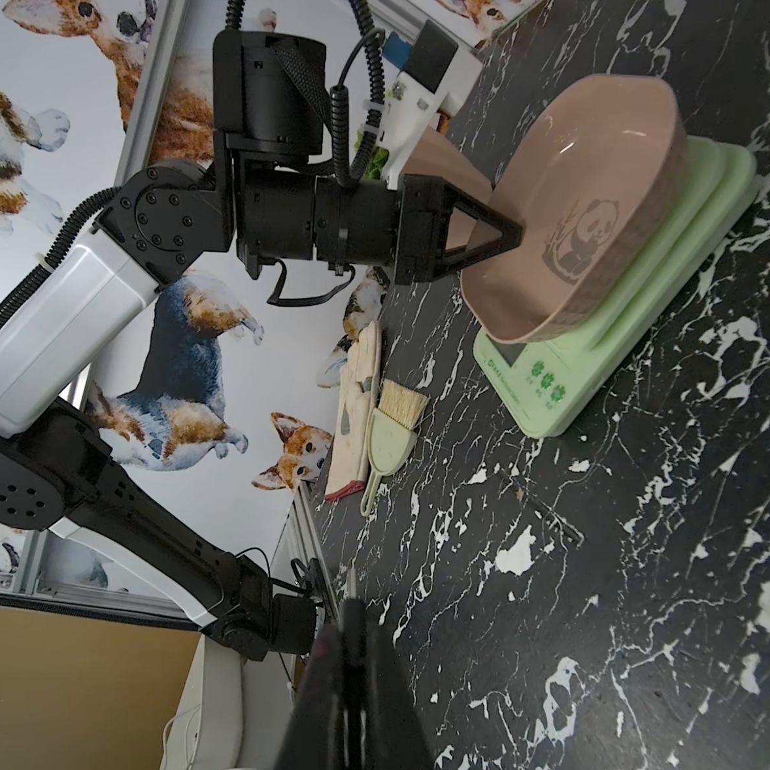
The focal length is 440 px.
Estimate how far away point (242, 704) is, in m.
0.78
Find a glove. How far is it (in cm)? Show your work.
Pixel: (359, 374)
Edges: (344, 497), (366, 326)
Span in pixels = √((366 - 344)² + (497 - 326)²) = 172 px
True span ≈ 24.8 cm
Depth = focal length · true span / span in pixels = 440 · 24.8 / 172 = 63.4 cm
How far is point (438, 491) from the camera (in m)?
0.42
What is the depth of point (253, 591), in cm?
52.2
